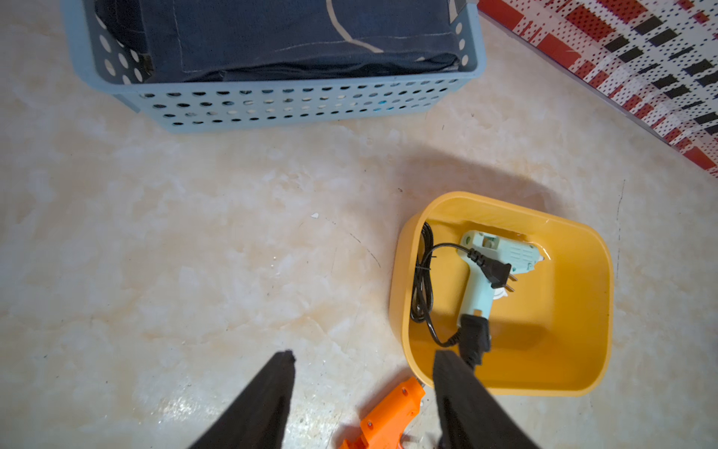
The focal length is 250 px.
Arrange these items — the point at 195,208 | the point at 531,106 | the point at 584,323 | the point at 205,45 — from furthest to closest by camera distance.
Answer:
the point at 531,106, the point at 584,323, the point at 195,208, the point at 205,45

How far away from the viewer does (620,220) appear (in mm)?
378

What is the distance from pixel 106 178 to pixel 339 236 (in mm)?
204

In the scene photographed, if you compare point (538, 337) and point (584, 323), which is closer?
point (584, 323)

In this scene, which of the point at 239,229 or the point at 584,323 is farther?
the point at 584,323

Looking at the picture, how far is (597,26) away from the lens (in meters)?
0.345

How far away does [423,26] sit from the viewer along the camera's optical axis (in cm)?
19.7

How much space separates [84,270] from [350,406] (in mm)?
257

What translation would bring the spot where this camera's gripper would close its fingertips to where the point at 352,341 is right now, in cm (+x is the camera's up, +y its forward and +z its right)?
(-6.4, 16.2, -1.0)

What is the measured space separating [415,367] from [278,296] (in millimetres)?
136

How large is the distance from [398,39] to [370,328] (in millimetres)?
245

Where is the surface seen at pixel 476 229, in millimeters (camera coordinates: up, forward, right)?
(-9, 297, 135)

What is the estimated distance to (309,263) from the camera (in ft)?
0.823

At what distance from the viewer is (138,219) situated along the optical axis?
0.215 m

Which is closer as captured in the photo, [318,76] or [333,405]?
[318,76]

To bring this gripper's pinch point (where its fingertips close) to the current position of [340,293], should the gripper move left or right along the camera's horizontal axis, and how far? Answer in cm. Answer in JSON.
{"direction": "left", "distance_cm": 2.2}

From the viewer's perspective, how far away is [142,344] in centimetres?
21.0

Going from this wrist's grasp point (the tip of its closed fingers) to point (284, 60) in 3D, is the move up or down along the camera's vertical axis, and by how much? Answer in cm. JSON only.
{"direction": "up", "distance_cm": 15.3}

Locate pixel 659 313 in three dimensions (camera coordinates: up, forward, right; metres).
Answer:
(-0.132, 0.385, 0.456)

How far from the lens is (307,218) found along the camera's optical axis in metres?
0.253

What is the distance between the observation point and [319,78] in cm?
18.9

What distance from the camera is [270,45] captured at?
0.177m

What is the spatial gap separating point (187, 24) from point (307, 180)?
13.8cm

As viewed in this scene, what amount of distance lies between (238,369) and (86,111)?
0.799 ft

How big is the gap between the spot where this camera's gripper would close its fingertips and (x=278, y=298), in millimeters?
167

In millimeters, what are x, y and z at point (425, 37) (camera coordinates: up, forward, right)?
(134, 196, 49)

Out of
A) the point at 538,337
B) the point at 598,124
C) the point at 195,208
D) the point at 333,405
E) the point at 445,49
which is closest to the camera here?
the point at 445,49
